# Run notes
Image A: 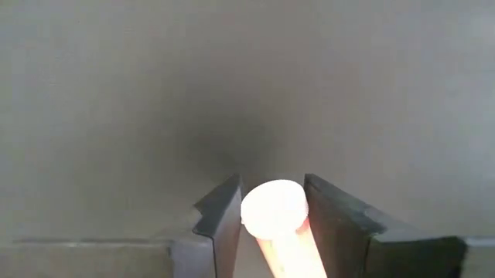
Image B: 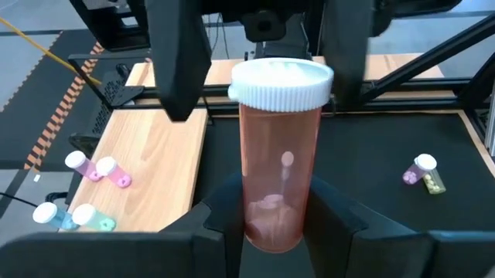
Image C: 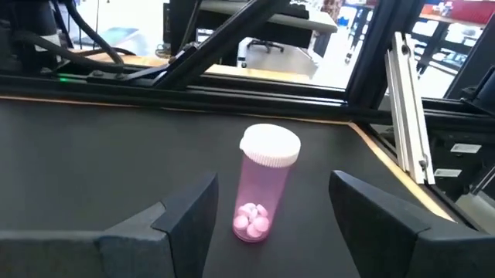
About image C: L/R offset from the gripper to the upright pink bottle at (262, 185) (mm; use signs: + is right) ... -4
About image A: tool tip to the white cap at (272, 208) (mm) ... 15
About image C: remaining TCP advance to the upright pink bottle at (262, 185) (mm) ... 8
